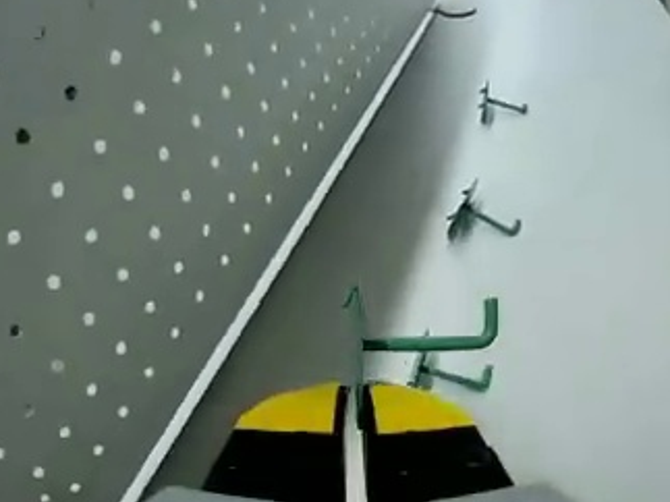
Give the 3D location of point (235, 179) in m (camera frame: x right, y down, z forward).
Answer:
(-0.056, -0.039, 0.239)

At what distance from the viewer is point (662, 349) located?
7.76 inches

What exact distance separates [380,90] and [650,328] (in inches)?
12.76

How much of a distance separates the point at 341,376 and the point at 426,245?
10.4 cm

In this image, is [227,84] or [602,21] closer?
[227,84]

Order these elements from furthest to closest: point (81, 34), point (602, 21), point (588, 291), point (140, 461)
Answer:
point (602, 21), point (588, 291), point (140, 461), point (81, 34)

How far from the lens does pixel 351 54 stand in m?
0.334

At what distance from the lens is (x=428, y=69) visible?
1.406 feet

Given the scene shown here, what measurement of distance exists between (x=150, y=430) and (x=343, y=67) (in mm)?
290

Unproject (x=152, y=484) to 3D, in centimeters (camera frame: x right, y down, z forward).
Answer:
(-10.5, 14.0, 21.4)

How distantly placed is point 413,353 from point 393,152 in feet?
0.585

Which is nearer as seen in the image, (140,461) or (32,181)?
(32,181)

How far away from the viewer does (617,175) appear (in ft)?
0.925

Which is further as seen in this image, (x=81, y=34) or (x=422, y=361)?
(x=422, y=361)

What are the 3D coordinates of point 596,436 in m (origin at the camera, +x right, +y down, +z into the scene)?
(0.131, 0.102, 0.183)

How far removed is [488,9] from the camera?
50.6 cm

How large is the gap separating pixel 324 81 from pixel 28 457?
0.985ft

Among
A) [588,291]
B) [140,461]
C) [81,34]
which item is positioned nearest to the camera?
[81,34]

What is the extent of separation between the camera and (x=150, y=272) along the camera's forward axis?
19.6cm

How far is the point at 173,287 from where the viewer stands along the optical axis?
0.694 feet

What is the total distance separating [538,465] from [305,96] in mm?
266

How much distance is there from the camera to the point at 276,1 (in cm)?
22.9

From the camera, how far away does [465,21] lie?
1.614 feet
